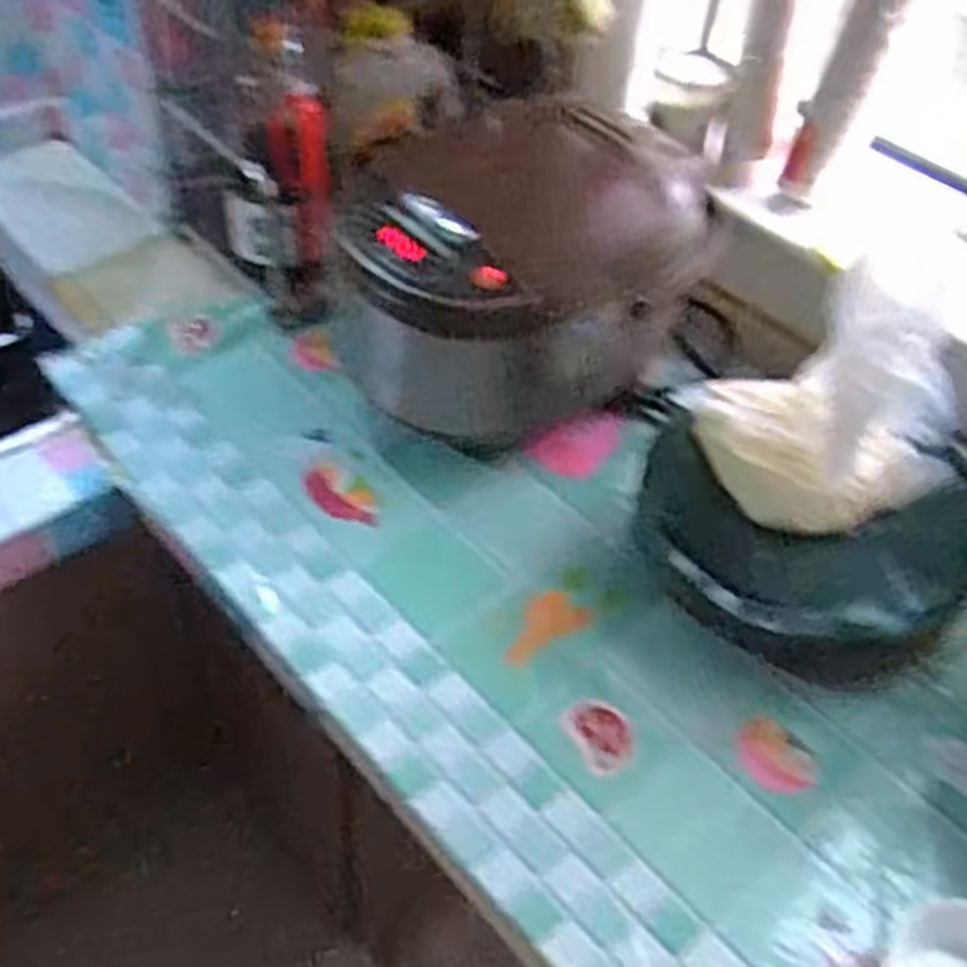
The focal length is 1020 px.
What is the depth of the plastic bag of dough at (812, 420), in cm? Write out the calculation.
Edges: (712, 470), (946, 286)
Physical size ≈ 22.8 cm
Size in the image = √((946 - 712)² + (470 - 286)²) = 298 px
Distance = focal length × physical size / size in the image = 1020 × 22.8 / 298 = 78.0 cm
